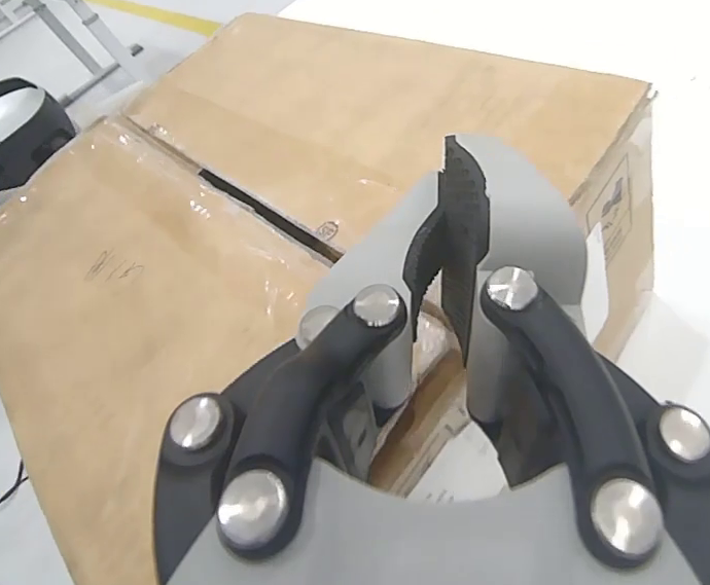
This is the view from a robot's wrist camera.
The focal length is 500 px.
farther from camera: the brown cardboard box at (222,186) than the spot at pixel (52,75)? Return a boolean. False
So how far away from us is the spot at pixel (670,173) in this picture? 31.1 centimetres.
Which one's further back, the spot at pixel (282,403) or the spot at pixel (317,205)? The spot at pixel (317,205).
